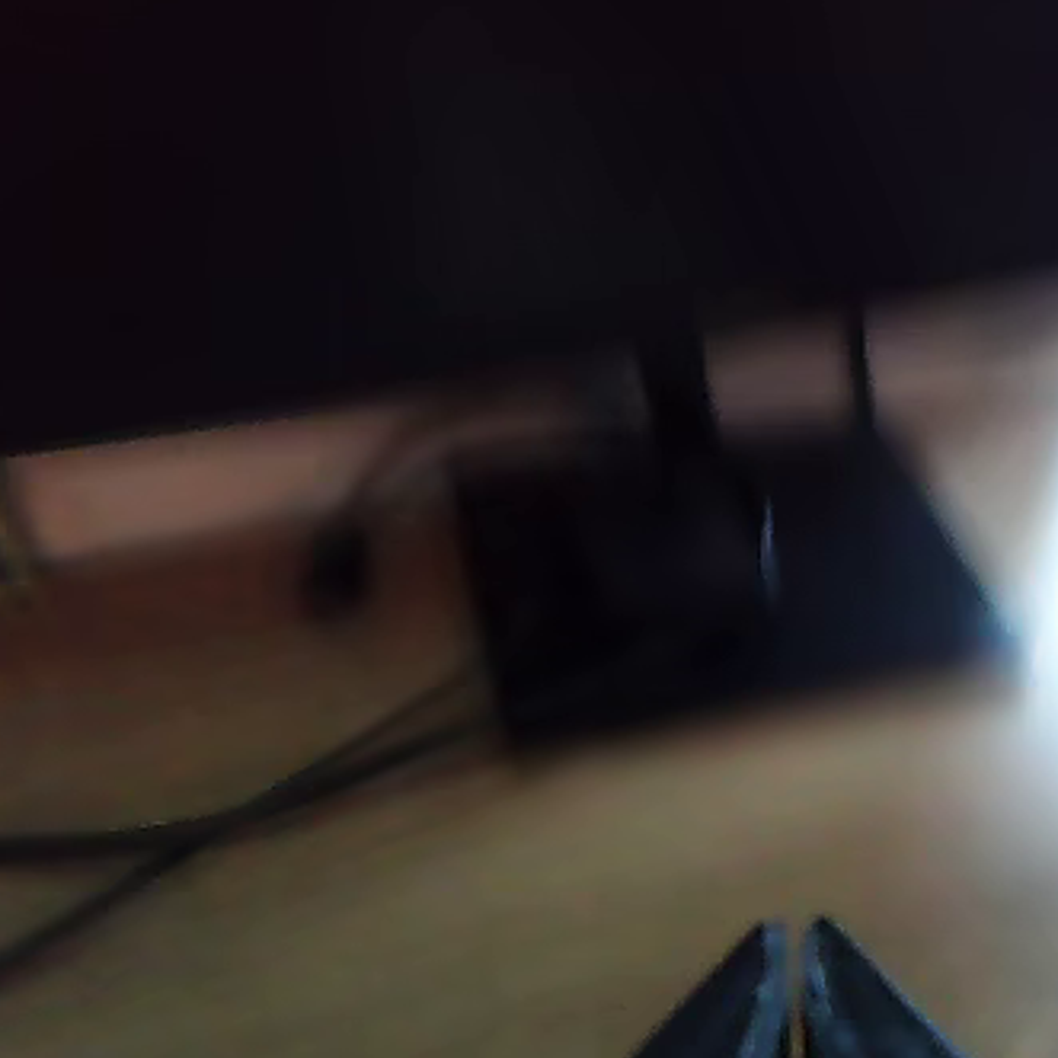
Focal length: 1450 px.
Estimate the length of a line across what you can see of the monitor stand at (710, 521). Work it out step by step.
Real span ~ 16.4 cm
Endpoints: (468, 563), (919, 485)
Span in pixels = sqrt((919 - 468)**2 + (563 - 485)**2) = 458 px
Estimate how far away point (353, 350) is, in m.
0.44
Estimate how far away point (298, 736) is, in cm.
45.7
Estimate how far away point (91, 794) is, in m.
0.44
